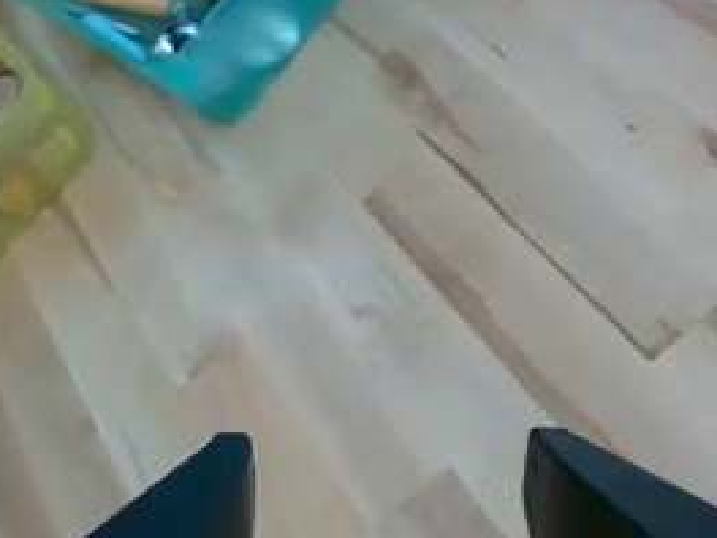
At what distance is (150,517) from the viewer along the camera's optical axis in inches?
3.11

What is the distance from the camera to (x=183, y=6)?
545mm

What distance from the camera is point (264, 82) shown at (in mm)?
497

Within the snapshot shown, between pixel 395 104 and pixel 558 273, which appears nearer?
pixel 558 273

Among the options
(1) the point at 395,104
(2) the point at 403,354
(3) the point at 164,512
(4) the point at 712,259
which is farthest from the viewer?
(1) the point at 395,104

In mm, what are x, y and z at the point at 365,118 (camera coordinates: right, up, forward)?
(3, 77, 463)

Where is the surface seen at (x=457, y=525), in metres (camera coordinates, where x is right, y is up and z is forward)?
(0.040, -0.103, 0.353)

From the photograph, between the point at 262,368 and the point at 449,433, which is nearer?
the point at 449,433

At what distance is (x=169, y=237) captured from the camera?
48.4 cm

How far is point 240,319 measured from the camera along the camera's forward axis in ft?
1.446

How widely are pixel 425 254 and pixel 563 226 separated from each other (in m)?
0.063

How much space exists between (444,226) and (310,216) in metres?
0.072

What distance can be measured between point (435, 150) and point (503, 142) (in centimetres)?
3.3

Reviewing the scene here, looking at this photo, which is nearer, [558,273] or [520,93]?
[558,273]

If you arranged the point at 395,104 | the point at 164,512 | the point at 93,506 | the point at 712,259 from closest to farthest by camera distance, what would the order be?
1. the point at 164,512
2. the point at 712,259
3. the point at 93,506
4. the point at 395,104

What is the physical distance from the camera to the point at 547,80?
429mm

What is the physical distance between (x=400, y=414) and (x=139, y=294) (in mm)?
171

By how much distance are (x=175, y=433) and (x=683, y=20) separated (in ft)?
0.996

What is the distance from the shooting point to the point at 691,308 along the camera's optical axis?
0.355 metres

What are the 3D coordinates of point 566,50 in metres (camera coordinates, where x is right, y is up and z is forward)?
(0.098, 0.103, 0.431)

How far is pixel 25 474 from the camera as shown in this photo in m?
0.453

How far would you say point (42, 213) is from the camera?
0.535 metres
